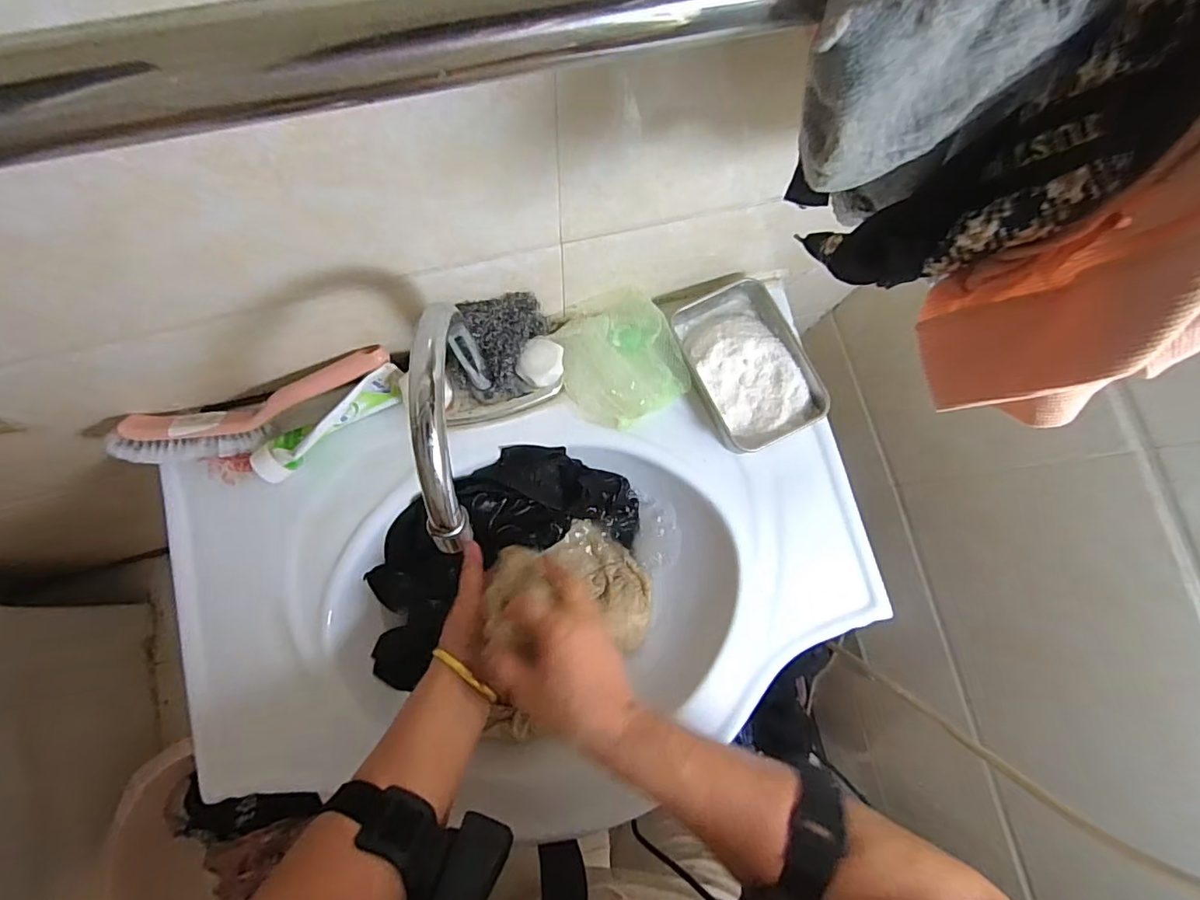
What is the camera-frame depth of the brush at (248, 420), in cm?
47.4
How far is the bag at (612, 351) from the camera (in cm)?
51.1
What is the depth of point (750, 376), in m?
0.490
